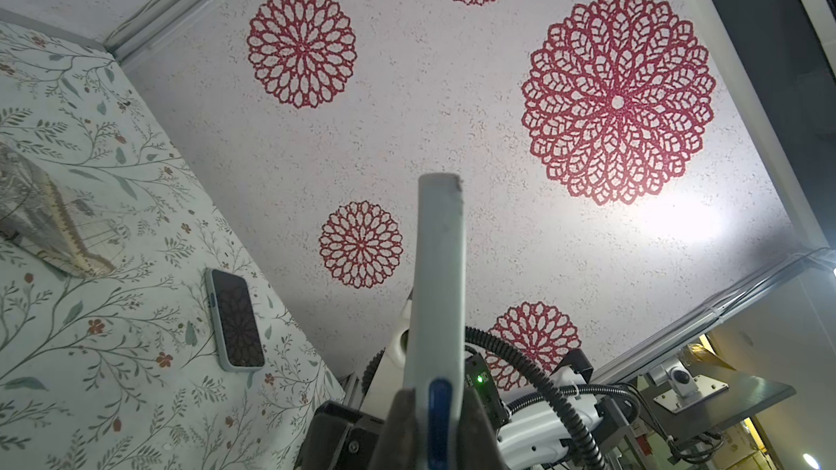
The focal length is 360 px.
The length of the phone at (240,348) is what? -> 14.2 centimeters
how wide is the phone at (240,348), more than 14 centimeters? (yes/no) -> no
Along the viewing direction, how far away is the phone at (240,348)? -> 49.0 centimeters
